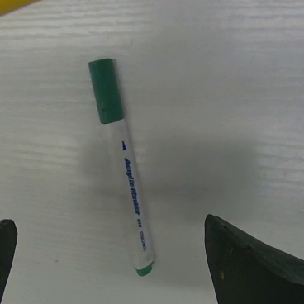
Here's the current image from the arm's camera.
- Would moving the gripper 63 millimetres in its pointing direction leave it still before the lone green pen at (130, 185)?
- No.
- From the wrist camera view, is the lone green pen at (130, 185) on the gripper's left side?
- No.
